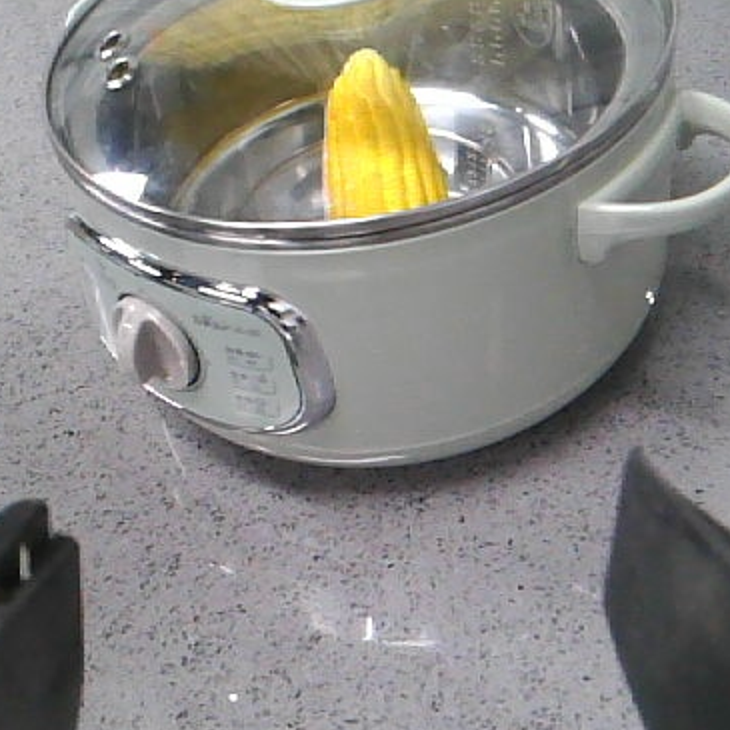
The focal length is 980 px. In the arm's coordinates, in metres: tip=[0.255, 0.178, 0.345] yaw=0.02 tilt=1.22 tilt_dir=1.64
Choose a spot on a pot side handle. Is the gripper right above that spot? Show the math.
Pot side handle: at (611, 223)
Spot straight below the gripper: below the picture
Offset right in the picture: about 0.074 m
Offset up in the picture: about 0.183 m
Picture right, in the arm's axes = (cos(yaw), sin(yaw)) = (cos(0.02), sin(0.02)) = (1.000, 0.020)
Picture up, in the arm's axes = (-sin(yaw), cos(yaw)) = (-0.020, 1.000)
Move = offset right * picture right + offset up * picture up = 0.074 * (1.000, 0.020) + 0.183 * (-0.020, 1.000) = (0.070, 0.184) m
Target = tip + move = (0.255, 0.178) + (0.070, 0.184) = (0.325, 0.362) m
Distance to move = sqrt(0.070^2 + 0.184^2) = 0.197 m
Lined up (within 0.02 m)? 0.197 >= 0.02, so no
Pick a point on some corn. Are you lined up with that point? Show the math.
Corn: at (385, 169)
Spot straight below the gripper: below the picture
Offset right in the picture: about 0.004 m
Offset up in the picture: about 0.260 m
Picture right, in the arm's axes = (cos(yaw), sin(yaw)) = (cos(0.02), sin(0.02)) = (1.000, 0.020)
Picture up, in the arm's axes = (-sin(yaw), cos(yaw)) = (-0.020, 1.000)
Move = offset right * picture right + offset up * picture up = 0.004 * (1.000, 0.020) + 0.260 * (-0.020, 1.000) = (-0.001, 0.260) m
Target = tip + move = (0.255, 0.178) + (-0.001, 0.260) = (0.254, 0.438) m
Distance to move = sqrt((-0.001)^2 + 0.260^2) = 0.260 m
Lined up (within 0.02 m)? 0.260 >= 0.02, so no
